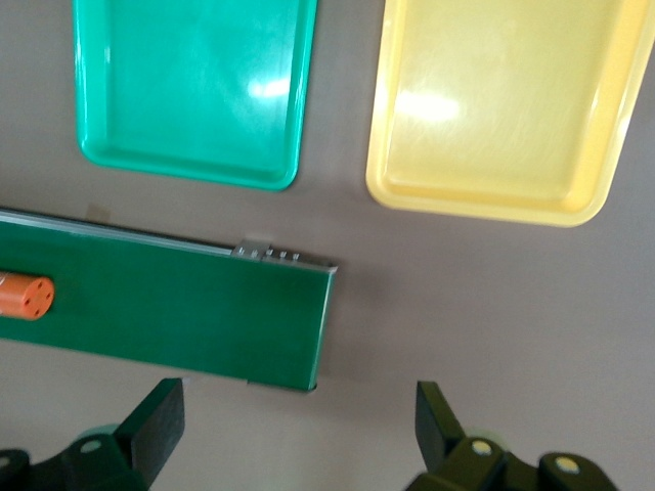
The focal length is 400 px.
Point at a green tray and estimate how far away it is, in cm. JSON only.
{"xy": [191, 86], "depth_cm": 44.7}
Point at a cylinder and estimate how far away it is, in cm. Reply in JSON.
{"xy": [26, 296], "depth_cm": 41.4}
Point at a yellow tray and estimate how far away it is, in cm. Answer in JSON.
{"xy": [506, 97], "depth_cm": 43.2}
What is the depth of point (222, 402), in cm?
56.1
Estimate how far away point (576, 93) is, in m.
0.427
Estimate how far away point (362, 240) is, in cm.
48.5
